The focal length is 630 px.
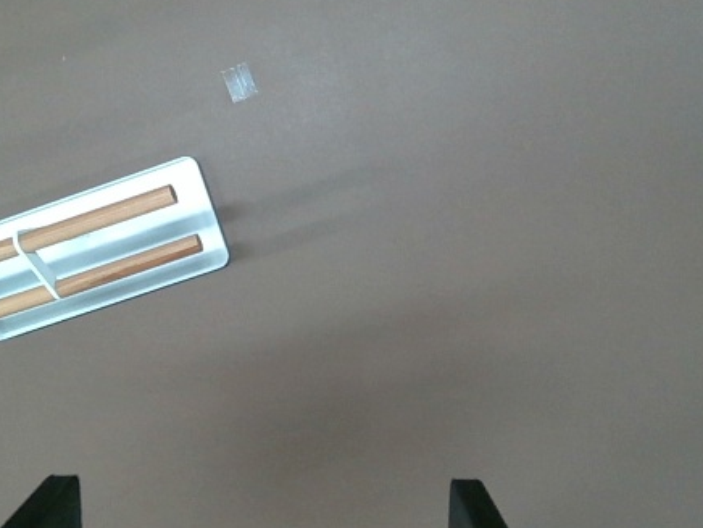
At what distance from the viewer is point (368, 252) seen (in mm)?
579

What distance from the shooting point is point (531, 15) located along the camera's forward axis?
56.1 centimetres

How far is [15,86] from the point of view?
0.546 m

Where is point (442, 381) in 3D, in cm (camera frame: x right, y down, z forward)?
(8.4, 11.0, 59.6)

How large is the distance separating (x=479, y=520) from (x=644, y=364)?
1.750 feet

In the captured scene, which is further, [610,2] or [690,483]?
[690,483]

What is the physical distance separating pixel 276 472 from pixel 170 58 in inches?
15.70

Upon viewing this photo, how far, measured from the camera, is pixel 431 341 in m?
0.591

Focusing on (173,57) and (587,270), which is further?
(587,270)

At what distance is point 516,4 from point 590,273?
252 millimetres

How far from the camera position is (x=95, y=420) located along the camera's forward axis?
0.586 m

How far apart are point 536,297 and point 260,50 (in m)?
0.338

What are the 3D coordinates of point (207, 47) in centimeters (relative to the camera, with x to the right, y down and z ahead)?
(-13.0, -19.5, 55.1)

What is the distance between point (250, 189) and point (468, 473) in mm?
339

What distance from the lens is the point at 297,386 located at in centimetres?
59.0

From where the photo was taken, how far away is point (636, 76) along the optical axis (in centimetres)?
57.2

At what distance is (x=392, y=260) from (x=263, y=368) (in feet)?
0.518

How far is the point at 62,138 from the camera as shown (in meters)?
0.554

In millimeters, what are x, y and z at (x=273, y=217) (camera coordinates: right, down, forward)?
(-72, -43, 571)

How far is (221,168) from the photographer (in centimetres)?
56.4
